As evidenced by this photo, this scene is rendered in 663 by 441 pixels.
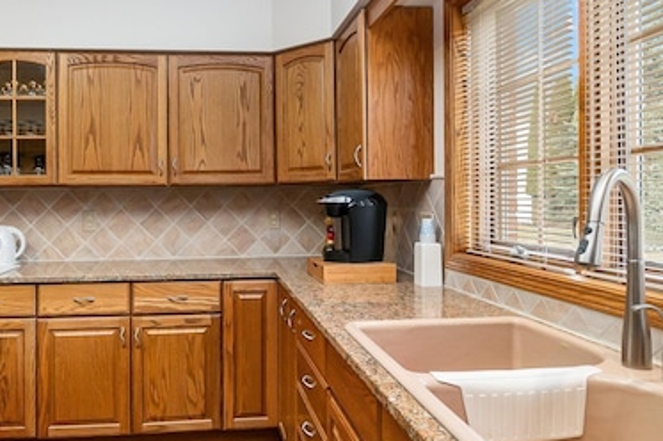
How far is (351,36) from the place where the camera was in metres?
2.42

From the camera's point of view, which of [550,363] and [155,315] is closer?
[550,363]

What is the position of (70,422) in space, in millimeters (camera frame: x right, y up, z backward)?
(-1280, -981, -2516)

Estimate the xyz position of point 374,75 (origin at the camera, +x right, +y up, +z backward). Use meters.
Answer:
(0.17, 0.62, -2.25)

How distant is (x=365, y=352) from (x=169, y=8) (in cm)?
238

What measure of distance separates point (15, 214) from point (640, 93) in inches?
119

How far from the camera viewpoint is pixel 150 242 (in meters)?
3.06

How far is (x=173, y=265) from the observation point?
9.42 ft

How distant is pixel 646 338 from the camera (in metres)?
1.18

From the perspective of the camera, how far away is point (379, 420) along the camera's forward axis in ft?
3.71

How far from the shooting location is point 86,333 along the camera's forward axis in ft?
8.20

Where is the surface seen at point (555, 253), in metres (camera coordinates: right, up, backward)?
(0.66, -0.09, -1.72)

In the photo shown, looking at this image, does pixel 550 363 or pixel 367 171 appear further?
pixel 367 171

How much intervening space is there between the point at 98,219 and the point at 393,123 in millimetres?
1830

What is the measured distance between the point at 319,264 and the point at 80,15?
6.28 ft

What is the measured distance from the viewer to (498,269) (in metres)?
1.84

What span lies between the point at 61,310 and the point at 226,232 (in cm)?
103

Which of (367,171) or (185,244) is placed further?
(185,244)

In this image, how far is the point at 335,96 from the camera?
8.61ft

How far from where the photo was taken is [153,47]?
281 centimetres

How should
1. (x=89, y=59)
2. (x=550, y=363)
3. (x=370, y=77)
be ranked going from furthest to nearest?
1. (x=89, y=59)
2. (x=370, y=77)
3. (x=550, y=363)

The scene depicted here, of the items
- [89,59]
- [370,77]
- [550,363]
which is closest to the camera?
[550,363]

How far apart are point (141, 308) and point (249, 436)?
0.88 meters
